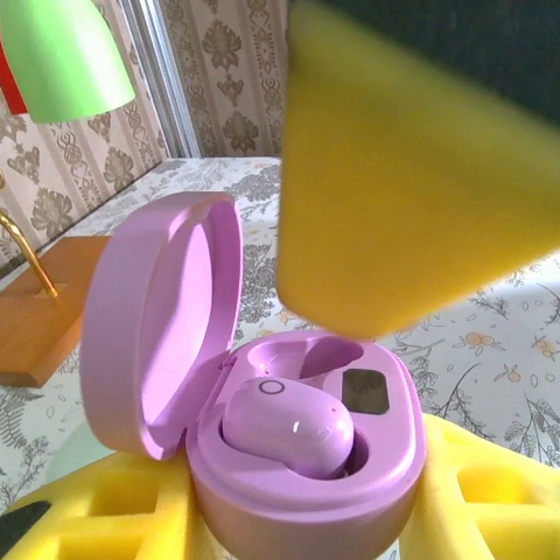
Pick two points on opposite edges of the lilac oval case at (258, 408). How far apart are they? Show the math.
Actual size ≈ 5.7 cm
Edges: (102, 258), (394, 538)
Size in pixels = sqrt((394 - 102)^2 + (538 - 258)^2) = 405 px
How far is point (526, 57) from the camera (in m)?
0.04
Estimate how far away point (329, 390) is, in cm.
8.4
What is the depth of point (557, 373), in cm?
30.4
